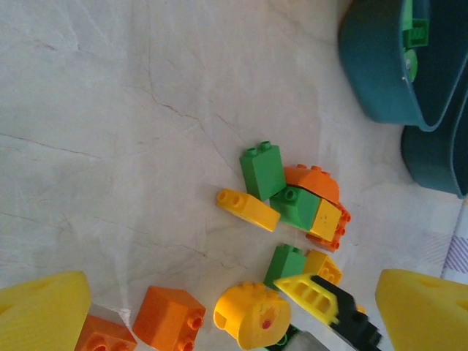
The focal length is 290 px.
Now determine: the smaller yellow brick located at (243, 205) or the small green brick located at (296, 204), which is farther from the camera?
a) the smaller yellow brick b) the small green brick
b
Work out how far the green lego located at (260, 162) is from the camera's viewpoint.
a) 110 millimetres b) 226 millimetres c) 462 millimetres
b
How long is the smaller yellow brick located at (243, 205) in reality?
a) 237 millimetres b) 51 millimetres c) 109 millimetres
b
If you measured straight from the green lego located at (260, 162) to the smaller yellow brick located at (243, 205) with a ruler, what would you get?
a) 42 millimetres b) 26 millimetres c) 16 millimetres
a
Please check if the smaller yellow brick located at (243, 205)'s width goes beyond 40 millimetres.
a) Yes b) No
b
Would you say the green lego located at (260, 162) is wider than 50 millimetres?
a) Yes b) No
b
